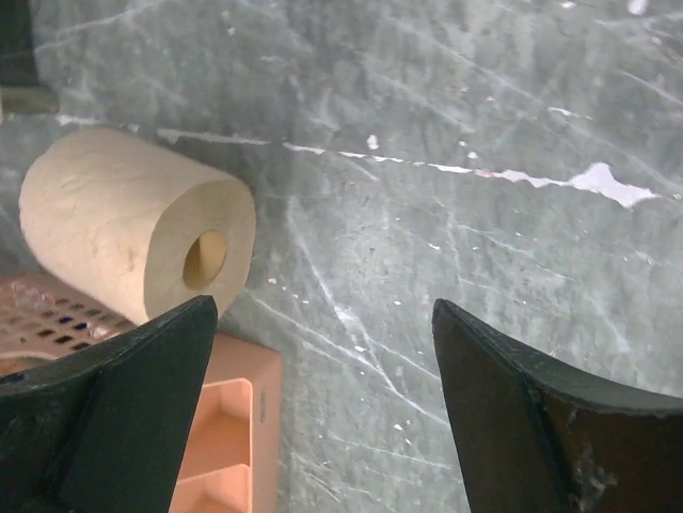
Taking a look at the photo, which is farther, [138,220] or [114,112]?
[114,112]

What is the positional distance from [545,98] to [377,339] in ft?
0.592

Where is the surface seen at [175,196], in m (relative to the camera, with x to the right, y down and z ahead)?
(-0.089, -0.034, 0.226)

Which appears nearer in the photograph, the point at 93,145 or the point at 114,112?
the point at 93,145

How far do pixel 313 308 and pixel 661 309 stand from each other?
0.694 ft

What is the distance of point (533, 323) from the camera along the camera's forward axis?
0.250 meters

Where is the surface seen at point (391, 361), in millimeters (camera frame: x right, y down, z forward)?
(36, 73, 297)

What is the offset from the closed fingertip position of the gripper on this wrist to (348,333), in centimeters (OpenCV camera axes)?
(0.5, 3.5, 15.5)

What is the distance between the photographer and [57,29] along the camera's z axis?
33.2 cm

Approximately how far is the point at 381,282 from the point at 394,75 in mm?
129

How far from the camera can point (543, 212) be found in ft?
0.754

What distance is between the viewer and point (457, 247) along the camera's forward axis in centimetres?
25.5

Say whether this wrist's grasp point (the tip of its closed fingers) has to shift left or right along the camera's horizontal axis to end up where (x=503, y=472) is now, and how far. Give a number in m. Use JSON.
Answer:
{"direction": "right", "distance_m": 0.031}

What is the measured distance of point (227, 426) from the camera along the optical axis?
0.363 m

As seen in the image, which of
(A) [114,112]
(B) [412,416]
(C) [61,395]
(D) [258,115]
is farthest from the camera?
(A) [114,112]

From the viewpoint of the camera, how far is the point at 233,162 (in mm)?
302

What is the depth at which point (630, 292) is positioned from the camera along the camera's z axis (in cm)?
22.4

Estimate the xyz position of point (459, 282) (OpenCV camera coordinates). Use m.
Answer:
(0.074, 0.015, 0.260)

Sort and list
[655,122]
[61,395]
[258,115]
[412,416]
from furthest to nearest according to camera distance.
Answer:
[412,416] → [258,115] → [655,122] → [61,395]

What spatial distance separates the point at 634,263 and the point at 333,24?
8.47 inches

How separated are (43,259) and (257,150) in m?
0.155

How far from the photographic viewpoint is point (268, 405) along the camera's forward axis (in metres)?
0.330

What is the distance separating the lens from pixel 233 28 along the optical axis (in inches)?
10.69

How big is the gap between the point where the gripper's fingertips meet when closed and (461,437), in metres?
0.056

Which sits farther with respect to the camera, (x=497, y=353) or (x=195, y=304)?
(x=195, y=304)

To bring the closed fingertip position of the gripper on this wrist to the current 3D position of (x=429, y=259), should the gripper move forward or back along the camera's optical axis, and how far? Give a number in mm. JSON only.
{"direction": "forward", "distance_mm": 115}

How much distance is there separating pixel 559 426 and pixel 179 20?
0.327m
